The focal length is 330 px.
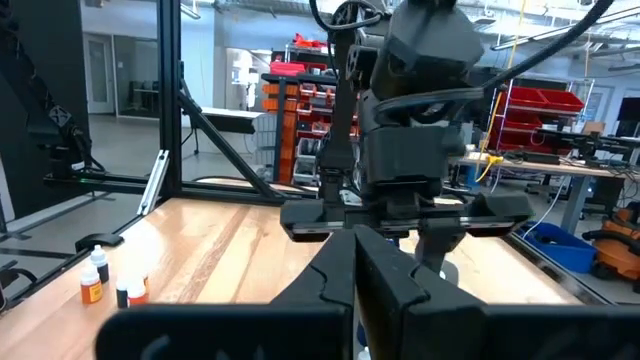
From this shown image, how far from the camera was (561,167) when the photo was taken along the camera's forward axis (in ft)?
7.63

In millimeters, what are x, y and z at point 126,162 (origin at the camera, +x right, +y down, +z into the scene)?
(-1920, -186, 3165)

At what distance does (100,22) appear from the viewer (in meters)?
4.35

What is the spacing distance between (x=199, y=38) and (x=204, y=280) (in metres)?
5.02

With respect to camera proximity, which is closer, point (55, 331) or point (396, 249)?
point (396, 249)

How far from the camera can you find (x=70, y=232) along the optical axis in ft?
7.33

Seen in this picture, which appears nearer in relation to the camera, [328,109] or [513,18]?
[328,109]

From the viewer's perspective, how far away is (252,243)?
55.2 cm

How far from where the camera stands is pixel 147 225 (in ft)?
1.90

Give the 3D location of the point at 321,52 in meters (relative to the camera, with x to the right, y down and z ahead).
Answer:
(-0.006, -1.382, 3.471)

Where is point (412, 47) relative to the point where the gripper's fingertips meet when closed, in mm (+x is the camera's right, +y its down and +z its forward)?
(48, -105, 100)

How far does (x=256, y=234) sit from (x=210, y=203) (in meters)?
0.18

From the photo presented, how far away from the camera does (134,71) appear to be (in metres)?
4.55

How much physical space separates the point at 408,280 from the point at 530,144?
14.207 feet

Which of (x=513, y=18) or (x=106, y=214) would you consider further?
(x=513, y=18)

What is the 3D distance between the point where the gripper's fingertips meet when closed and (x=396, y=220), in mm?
142

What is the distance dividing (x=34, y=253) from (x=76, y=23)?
1.82 meters

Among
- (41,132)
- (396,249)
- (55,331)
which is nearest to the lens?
(396,249)

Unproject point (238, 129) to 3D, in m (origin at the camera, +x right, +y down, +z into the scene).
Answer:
(-0.916, -0.570, 3.558)

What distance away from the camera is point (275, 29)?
15.398 feet

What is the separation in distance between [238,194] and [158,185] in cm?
16.5

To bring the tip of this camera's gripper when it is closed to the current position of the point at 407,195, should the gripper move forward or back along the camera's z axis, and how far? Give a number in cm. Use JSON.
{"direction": "forward", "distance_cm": 13.2}

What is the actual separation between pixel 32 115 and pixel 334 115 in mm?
591

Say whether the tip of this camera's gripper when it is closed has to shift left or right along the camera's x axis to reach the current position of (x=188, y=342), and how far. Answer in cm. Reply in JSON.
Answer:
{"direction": "left", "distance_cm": 2.6}

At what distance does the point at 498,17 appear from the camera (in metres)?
4.46

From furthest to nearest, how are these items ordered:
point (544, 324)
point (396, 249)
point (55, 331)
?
point (55, 331) → point (396, 249) → point (544, 324)

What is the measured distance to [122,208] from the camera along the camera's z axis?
2719 mm
